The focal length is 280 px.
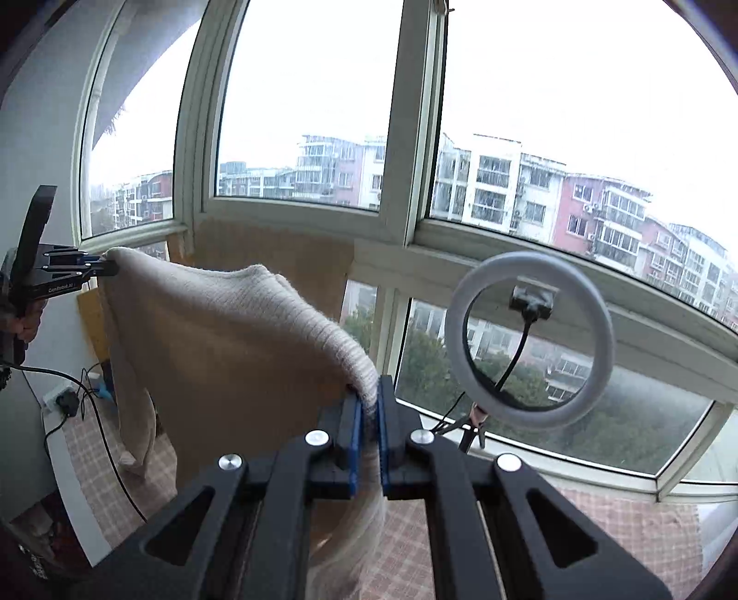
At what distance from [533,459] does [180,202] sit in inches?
46.97

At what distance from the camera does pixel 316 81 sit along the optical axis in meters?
0.46

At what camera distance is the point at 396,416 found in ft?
0.30

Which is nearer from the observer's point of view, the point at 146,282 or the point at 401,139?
the point at 146,282

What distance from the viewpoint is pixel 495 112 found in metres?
0.35

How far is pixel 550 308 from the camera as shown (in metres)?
0.35

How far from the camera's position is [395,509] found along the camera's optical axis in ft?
1.42

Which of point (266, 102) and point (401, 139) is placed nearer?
point (401, 139)

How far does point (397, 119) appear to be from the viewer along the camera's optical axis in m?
0.38

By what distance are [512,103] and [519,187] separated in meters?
0.15

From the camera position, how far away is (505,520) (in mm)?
51

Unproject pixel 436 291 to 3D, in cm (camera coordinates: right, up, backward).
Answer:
(10.8, 3.1, -46.0)

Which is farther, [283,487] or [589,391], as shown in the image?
[589,391]

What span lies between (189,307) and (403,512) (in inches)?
19.82

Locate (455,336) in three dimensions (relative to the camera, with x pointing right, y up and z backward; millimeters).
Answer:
(120, -37, -389)

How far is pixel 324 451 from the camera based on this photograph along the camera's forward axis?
0.08m

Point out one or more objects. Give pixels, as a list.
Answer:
- white ring light (531, 342)
- checked cover (623, 522)

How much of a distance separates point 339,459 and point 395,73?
20.10 inches
